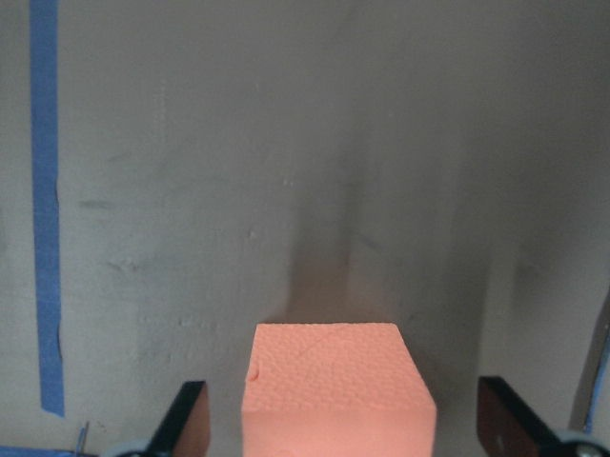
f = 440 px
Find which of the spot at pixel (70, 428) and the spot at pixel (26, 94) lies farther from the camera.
The spot at pixel (70, 428).
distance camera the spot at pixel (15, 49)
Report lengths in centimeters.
~16 cm.
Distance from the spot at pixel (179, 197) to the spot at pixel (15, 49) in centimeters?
~8 cm.
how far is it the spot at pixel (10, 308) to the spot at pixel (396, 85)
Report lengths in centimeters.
~18 cm.
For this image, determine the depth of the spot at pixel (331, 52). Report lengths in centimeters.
~16 cm.
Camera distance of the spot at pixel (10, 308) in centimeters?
~19 cm.
